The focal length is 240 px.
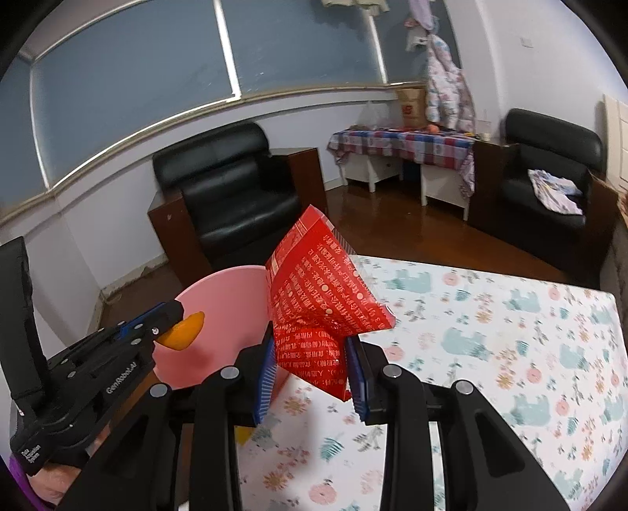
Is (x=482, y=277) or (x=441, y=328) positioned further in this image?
(x=482, y=277)

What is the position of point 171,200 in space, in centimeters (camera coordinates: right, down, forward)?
(-61.5, -29.2, 90.8)

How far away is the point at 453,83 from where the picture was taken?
109.9 centimetres

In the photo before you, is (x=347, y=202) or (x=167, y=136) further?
(x=347, y=202)

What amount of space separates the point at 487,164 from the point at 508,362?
4.000 feet

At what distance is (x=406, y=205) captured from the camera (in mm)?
1624

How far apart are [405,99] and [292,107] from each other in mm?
885

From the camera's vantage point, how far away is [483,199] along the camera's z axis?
1.07 m

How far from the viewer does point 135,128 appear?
3.583ft

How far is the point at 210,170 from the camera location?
135.9cm

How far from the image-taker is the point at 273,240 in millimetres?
1227

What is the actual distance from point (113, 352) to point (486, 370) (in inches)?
12.67

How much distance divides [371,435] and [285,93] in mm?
1986

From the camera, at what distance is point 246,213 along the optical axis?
1.13 m

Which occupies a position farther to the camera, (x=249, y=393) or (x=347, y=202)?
(x=347, y=202)

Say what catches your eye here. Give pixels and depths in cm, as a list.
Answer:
- crumpled red wrapper (322,299): 9.6 cm
- table (491,354): 20.5 cm

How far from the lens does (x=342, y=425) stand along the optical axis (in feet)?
0.63

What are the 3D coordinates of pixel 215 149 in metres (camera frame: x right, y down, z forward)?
(-0.617, -0.755, 1.338)
